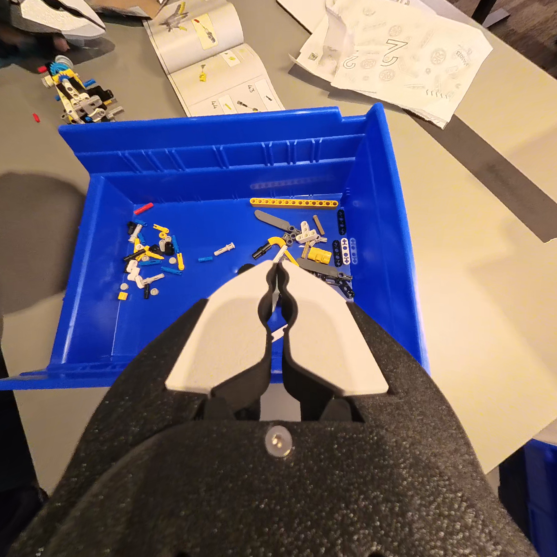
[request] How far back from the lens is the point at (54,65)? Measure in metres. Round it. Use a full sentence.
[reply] The camera's distance to the point at (54,65) comes out to 0.29 metres.
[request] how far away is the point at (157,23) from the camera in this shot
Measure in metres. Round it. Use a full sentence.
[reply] Seen from the camera, the point at (157,23) lies at a depth of 0.36 metres.
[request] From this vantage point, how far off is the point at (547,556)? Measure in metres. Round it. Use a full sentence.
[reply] Measured from the camera, the point at (547,556) is 0.22 metres away.
